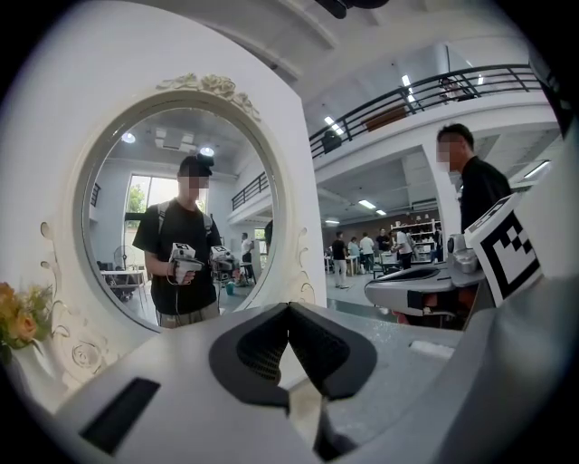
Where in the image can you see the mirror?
[172,227]

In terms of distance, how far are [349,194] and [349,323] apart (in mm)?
4302

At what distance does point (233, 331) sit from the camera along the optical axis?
0.060m

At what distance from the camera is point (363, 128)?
7.038 ft

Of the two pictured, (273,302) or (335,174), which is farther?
(335,174)

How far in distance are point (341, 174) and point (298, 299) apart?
2.568m

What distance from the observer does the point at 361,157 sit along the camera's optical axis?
78.62 inches

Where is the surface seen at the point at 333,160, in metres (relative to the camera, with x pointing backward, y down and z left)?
(-2.366, -1.356, -0.845)

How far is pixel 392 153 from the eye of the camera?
1.632m

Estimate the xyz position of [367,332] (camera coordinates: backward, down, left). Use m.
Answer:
(-0.055, 0.052, -0.040)

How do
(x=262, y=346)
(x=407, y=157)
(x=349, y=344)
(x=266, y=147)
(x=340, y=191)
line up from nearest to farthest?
(x=349, y=344) → (x=262, y=346) → (x=266, y=147) → (x=407, y=157) → (x=340, y=191)

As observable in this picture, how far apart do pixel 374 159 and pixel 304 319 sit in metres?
2.558

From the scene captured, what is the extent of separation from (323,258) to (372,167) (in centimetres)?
235.9

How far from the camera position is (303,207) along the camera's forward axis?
0.482 metres

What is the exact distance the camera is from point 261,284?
0.321 meters

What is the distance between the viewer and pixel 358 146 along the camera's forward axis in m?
1.966

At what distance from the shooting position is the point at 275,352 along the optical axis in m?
0.080

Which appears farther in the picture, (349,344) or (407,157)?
(407,157)
